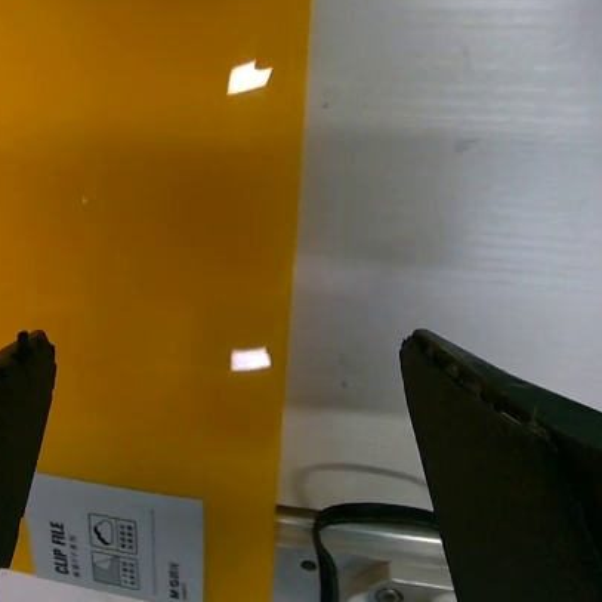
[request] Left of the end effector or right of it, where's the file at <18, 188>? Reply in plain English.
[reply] To line up with the file at <18, 188>, the gripper must shift left.
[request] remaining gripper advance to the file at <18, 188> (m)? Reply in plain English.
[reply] The approach-axis offset between the TCP and the file at <18, 188> is 0.055m.
